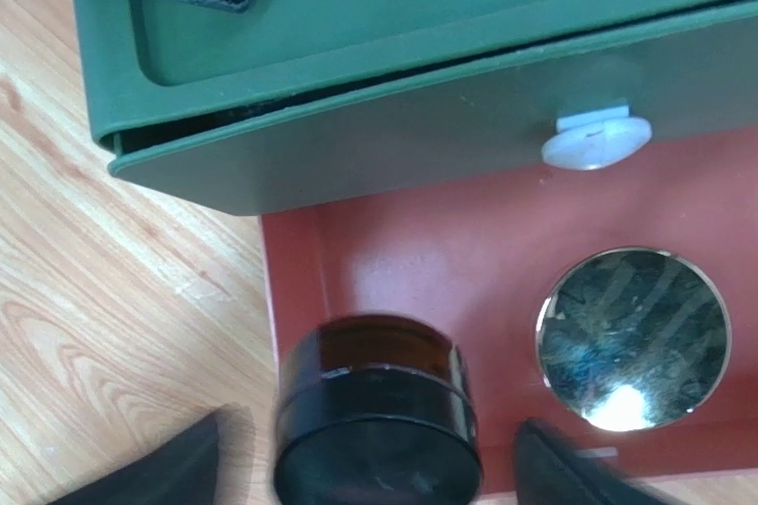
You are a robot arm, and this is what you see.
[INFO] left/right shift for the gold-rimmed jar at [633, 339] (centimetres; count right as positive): 8
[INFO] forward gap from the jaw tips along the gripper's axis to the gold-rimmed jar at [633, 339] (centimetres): 5
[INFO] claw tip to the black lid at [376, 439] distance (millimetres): 27
